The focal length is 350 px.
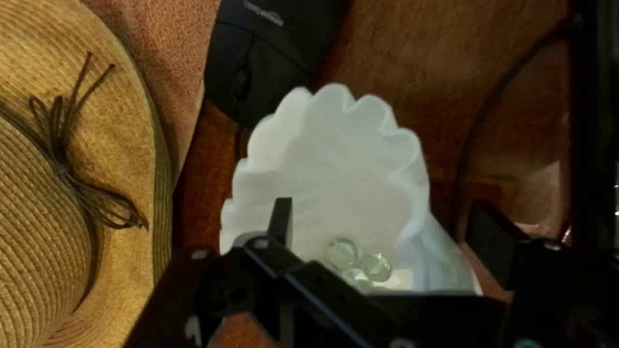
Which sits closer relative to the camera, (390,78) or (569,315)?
(569,315)

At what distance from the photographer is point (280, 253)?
0.112 m

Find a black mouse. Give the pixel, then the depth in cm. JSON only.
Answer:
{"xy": [261, 58], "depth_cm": 17.2}

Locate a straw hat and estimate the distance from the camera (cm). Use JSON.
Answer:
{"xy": [44, 213], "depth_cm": 19.2}

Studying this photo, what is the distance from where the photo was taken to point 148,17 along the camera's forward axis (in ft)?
0.681

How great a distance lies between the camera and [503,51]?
16.8cm

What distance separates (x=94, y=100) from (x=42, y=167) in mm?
47

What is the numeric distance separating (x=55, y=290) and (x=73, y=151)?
81 millimetres

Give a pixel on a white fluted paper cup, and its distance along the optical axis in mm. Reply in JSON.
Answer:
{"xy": [333, 159], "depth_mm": 164}

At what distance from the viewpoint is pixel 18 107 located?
7.73 inches

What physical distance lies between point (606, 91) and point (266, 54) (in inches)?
5.76

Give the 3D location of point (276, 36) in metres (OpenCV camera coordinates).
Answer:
(-0.017, -0.066, 0.167)

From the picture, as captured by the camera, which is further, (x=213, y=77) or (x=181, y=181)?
(x=181, y=181)

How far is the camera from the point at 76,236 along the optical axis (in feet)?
0.689

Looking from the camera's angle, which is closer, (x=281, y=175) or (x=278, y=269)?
(x=278, y=269)

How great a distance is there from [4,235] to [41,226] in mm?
18

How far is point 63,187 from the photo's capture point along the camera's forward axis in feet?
0.676

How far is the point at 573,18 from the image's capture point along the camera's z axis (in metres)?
0.154

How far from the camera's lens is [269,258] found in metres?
0.110

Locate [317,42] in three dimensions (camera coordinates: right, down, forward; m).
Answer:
(0.003, -0.064, 0.169)
